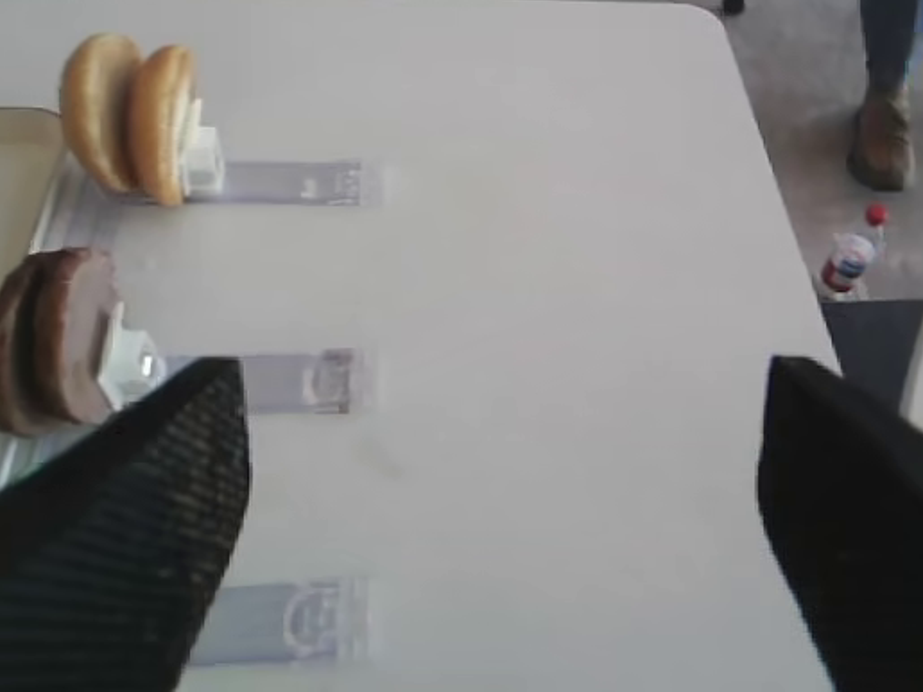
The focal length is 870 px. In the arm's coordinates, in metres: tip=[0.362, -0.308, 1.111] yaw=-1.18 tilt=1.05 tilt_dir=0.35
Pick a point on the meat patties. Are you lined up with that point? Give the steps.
Meat patties: pixel (45, 339)
Where the gripper would land if lowered straight down: below the picture
Gap right in the picture ≈ -0.190 m
Gap up in the picture ≈ 0.153 m
Picture right, in the arm's axes = (cos(yaw), sin(yaw)) = (cos(-1.18), sin(-1.18)) = (0.381, -0.925)
Picture up, in the arm's axes = (-sin(yaw), cos(yaw)) = (0.925, 0.381)
Move = gap right * picture right + gap up * picture up = -0.190 * (0.381, -0.925) + 0.153 * (0.925, 0.381) = (0.069, 0.234) m
New position = tip + move = (0.362, -0.308) + (0.069, 0.234) = (0.431, -0.074) m
Distance to move = sqrt(0.069^2 + 0.234^2) = 0.244 m
Lined up (within 0.02 m)? 0.244 >= 0.02, so no
